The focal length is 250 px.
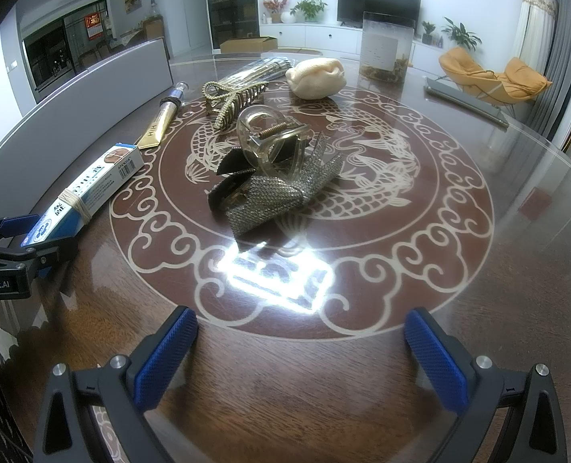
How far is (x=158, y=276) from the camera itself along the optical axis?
134 millimetres

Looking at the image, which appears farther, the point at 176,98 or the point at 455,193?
the point at 176,98

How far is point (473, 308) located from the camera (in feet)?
0.36

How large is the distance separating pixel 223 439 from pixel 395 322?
10.3cm

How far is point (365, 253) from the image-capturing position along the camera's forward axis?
13.8 cm

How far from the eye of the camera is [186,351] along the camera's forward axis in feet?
0.32

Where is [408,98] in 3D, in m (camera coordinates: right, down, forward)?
(0.177, -0.199, 0.292)

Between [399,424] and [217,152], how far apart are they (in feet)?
0.77

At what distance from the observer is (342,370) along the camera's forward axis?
3.90 inches

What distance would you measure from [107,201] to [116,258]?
0.07m

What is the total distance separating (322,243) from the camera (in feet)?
0.47

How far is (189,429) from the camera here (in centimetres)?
8.2

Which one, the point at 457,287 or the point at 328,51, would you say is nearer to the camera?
the point at 457,287

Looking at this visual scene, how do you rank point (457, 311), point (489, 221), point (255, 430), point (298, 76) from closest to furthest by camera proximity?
point (255, 430) → point (457, 311) → point (489, 221) → point (298, 76)

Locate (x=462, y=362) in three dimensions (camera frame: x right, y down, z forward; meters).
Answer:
(0.059, 0.044, 0.058)

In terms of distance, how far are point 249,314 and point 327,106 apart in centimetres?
24.5

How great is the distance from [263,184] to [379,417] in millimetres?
134

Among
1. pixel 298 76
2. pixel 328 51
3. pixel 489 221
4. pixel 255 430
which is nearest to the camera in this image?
pixel 255 430

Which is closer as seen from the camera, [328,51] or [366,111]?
[366,111]

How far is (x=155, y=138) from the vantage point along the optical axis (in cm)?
22.8

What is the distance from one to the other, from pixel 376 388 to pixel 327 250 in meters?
0.08

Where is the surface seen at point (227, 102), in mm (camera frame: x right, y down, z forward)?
(-61, -133, 225)

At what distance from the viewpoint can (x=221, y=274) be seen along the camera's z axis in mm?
134
